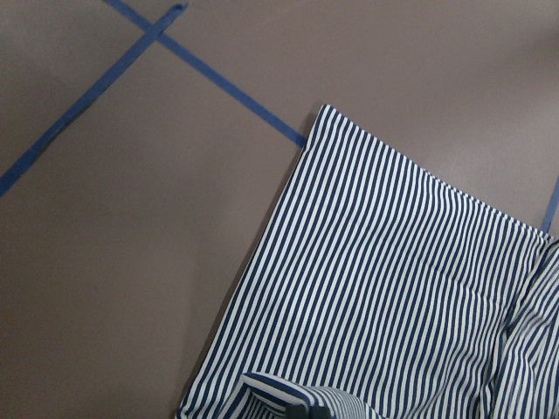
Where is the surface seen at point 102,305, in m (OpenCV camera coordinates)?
(-0.123, 0.065, 0.282)

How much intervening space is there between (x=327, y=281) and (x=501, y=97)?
0.28 m

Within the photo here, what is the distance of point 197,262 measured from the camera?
0.31 metres

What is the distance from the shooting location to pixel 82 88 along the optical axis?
31.4 centimetres

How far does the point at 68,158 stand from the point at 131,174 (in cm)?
4.5

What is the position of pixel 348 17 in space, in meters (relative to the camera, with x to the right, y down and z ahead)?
(0.068, -0.193, 0.401)

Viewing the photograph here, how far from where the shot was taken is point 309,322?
1.022 feet

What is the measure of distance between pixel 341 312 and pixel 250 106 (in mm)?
188

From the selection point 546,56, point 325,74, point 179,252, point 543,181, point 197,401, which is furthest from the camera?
point 546,56

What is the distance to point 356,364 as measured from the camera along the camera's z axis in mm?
314

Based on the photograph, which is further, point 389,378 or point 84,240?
point 389,378

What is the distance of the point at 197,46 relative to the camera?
0.35 metres

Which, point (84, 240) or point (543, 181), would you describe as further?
point (543, 181)

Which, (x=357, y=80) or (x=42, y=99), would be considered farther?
(x=357, y=80)

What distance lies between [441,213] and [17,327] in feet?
1.12

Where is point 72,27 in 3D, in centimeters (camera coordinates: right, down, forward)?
(-16.6, -14.8, 32.4)

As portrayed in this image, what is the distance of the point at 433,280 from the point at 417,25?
263 mm

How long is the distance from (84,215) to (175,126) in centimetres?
9.8

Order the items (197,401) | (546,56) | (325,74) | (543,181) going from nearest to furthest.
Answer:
(197,401), (325,74), (543,181), (546,56)

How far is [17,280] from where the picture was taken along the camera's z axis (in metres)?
0.27

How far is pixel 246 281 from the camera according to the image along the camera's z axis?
30.9cm

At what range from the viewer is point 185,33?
0.35 m

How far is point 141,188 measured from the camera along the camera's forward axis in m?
0.31
